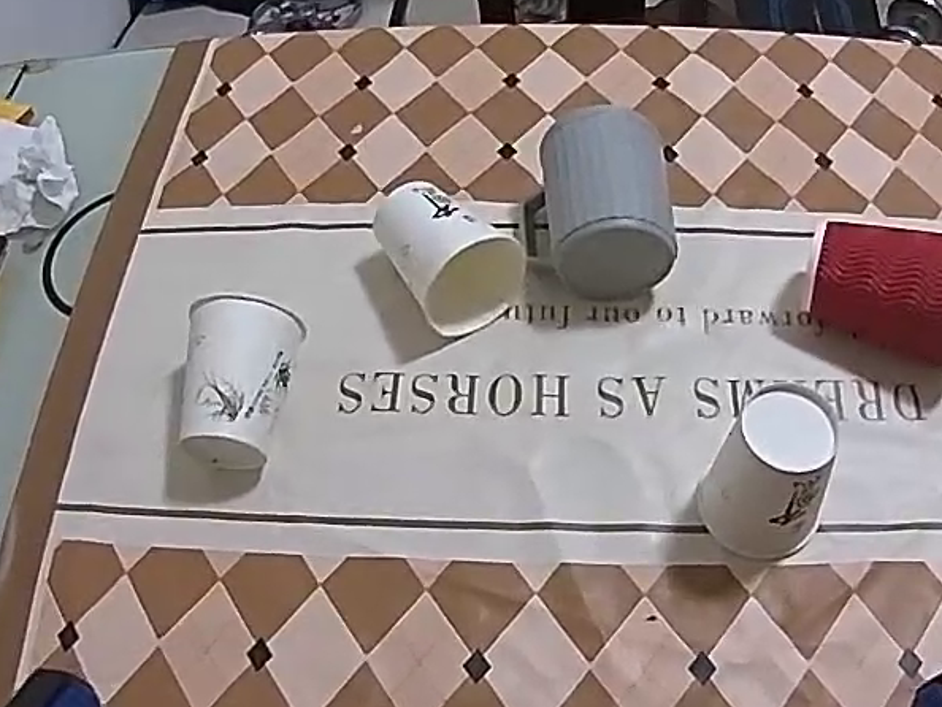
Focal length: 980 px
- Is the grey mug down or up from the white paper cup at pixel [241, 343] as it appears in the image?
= up
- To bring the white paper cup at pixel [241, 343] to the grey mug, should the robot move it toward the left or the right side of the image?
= right
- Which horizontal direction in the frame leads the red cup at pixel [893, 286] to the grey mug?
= left
